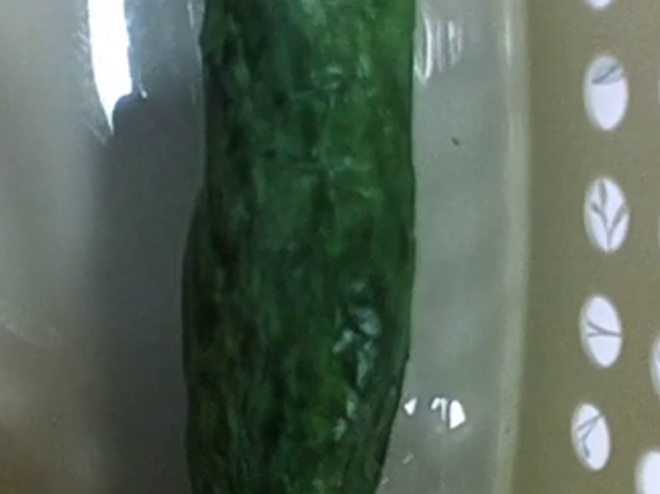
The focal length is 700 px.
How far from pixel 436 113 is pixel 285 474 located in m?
0.05

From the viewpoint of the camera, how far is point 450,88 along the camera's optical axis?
97 millimetres

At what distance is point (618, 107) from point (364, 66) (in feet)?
0.11

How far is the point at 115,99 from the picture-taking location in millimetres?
89

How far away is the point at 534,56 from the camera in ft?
0.31

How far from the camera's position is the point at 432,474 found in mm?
107

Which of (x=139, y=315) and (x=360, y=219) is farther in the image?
(x=139, y=315)

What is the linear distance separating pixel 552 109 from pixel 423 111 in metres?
0.02

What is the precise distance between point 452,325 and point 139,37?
6.1 centimetres

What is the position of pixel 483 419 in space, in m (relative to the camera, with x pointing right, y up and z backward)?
(0.024, -0.027, -0.107)

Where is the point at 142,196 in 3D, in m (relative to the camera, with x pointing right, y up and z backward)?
(-0.025, 0.007, -0.091)

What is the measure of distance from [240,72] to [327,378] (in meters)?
0.03

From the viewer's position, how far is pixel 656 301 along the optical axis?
0.07 metres

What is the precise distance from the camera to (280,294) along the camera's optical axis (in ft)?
0.23

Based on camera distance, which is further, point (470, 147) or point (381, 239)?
point (470, 147)

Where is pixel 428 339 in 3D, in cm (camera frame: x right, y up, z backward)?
(1.5, -1.4, -10.3)

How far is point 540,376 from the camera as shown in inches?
3.90

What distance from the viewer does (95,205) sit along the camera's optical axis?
90 millimetres

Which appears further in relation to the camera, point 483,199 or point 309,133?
point 483,199

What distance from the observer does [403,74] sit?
7.0 centimetres
